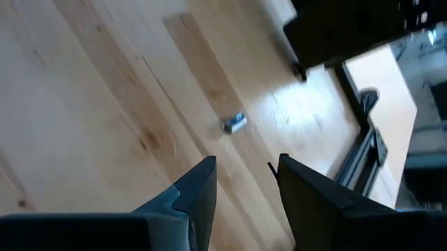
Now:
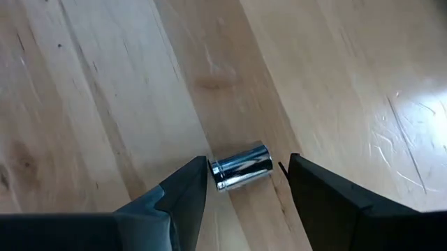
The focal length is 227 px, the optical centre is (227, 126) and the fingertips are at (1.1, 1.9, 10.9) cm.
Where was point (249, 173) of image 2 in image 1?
[242, 119]
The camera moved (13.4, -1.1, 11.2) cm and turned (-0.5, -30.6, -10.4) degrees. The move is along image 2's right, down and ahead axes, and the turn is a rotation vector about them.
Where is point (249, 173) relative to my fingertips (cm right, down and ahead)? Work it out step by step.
Match in image 1: (242, 119)
Lens distortion: small
With the camera's turn undone = (242, 119) rotated by (0.5, 30.6, 10.4) degrees = (383, 132)
Parallax in x = 383 - 249 = 134 px
Pixels from centre = 383 - 227 = 156 px
Depth = (focal length * move right - pixels from centre * move ahead) / parallax = (227 * 13.4 - 156 * 11.2) / 134 = (3041.8 - 1747.2) / 134 = 1294.6 / 134 = 9.7 cm
Right of the camera = (x - centre x) * depth / focal length = (249 - 227) * 9.7 / 227 = 0.9 cm
Down from the camera = (y - centre y) * depth / focal length = (173 - 126) * 9.7 / 227 = 2.0 cm
From the fingertips = (right, down, depth) - fingertips = (0.9, 2.0, 9.7) - (1.1, 1.9, 10.9) = (-0.2, 0.1, -1.2) cm
Between the fingers? yes
